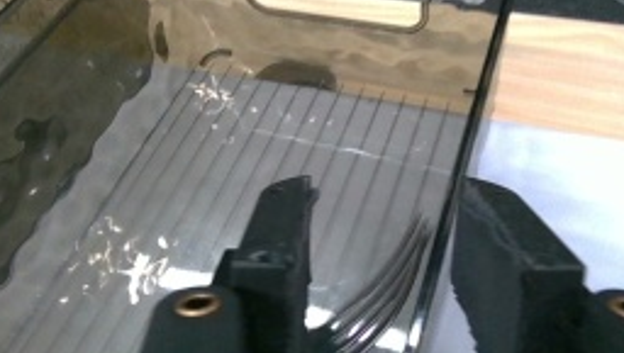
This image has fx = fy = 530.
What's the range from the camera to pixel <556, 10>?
124.5 cm

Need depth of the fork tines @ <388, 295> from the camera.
18.9 cm

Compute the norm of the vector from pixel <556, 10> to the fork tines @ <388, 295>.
127.4 cm

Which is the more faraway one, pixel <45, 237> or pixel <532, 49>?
pixel <532, 49>

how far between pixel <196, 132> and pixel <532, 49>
17.6 cm

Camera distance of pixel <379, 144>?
22.9 cm

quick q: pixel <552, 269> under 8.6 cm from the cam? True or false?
true

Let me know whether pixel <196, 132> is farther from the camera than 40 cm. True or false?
false

